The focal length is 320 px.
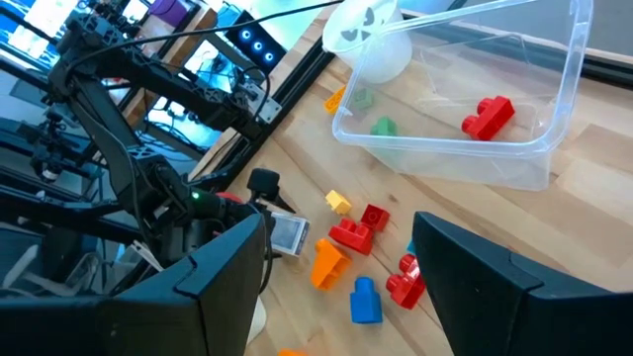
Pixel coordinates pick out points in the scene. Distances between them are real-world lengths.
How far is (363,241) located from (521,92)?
30.8 centimetres

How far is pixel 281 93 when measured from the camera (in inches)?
30.87

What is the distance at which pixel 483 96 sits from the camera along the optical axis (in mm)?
483

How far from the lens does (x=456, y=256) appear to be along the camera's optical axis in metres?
0.08

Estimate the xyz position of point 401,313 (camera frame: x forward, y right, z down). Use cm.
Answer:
(42.5, 11.5, 18.1)

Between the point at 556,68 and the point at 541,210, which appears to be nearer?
the point at 541,210

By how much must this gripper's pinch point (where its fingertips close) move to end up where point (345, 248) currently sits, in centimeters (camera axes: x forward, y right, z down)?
(40.6, 3.9, 9.6)

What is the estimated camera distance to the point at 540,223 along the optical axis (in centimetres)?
37.4

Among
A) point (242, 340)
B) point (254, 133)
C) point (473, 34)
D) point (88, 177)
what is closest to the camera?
point (242, 340)

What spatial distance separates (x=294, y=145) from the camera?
703 millimetres

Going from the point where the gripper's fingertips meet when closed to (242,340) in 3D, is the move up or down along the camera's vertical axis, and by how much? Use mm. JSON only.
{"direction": "down", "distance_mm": 24}

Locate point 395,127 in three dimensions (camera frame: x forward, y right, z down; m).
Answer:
(0.558, 0.139, -0.087)

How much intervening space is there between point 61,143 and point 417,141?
183.0 centimetres

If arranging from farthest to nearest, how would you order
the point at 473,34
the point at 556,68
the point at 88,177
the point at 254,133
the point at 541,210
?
1. the point at 88,177
2. the point at 254,133
3. the point at 473,34
4. the point at 556,68
5. the point at 541,210

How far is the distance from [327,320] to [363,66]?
399 millimetres

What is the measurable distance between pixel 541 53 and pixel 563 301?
1.710 ft

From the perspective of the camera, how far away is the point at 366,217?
49.5 centimetres

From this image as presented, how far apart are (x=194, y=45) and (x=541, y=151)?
159.2 cm

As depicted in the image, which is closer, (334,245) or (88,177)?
(334,245)

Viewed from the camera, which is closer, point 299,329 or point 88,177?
point 299,329

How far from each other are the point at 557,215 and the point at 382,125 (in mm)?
280

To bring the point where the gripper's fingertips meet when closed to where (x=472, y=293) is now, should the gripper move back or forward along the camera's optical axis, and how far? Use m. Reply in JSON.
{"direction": "back", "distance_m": 0.035}

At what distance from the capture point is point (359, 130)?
0.51 metres

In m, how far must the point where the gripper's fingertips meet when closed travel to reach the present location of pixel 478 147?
0.25

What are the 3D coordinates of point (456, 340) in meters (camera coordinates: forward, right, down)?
(0.082, 0.036, 0.042)

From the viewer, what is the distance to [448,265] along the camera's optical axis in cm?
8.3

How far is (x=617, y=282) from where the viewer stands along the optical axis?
1.036 ft
